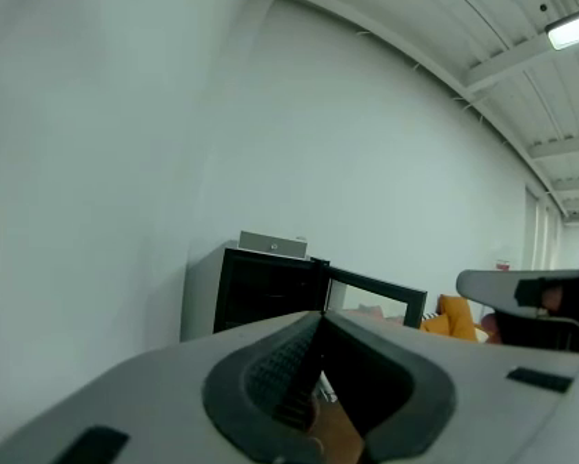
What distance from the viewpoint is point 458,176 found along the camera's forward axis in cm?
137.9

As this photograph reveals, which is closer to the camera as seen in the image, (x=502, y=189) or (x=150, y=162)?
(x=150, y=162)

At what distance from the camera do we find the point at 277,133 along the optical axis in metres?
1.035

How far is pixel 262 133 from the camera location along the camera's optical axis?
1.014 m

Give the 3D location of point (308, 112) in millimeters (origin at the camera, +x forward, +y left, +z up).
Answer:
(1063, -94, 679)

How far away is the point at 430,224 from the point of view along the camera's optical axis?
1327 mm

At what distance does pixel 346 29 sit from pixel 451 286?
221.5 centimetres

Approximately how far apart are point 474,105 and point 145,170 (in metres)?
2.554

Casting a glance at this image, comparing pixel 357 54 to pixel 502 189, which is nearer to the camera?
pixel 357 54

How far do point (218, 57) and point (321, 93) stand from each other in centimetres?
62.7

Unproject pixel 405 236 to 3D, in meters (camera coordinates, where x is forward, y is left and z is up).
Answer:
(1.277, -0.782, -0.048)

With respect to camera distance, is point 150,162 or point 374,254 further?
point 374,254

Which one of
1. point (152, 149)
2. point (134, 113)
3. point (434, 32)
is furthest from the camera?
point (434, 32)

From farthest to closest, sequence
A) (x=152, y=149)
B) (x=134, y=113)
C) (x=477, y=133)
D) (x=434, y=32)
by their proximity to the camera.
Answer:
(x=477, y=133)
(x=434, y=32)
(x=152, y=149)
(x=134, y=113)

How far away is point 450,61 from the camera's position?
1114 mm

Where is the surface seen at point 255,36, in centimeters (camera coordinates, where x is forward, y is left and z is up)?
(92.5, 24.0, 114.0)

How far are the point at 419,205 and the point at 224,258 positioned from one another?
131.1cm

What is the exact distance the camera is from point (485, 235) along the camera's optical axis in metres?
1.523

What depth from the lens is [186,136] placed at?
87.6 cm

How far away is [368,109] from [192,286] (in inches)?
57.19

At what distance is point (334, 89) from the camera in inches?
42.70

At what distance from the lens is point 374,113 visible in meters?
1.160

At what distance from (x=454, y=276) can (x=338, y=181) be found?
132.5cm
